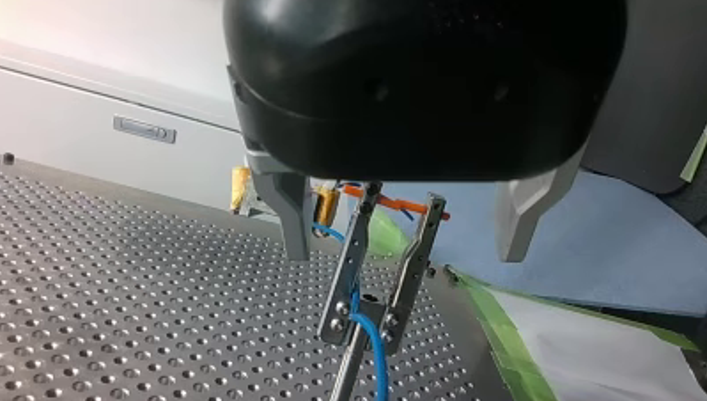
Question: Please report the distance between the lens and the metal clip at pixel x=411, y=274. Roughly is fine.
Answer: ~0.20 m

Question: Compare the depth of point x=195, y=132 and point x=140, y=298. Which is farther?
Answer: point x=195, y=132

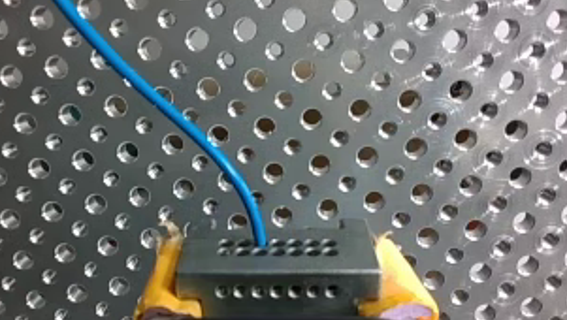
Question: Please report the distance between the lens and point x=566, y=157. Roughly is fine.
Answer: ~0.24 m

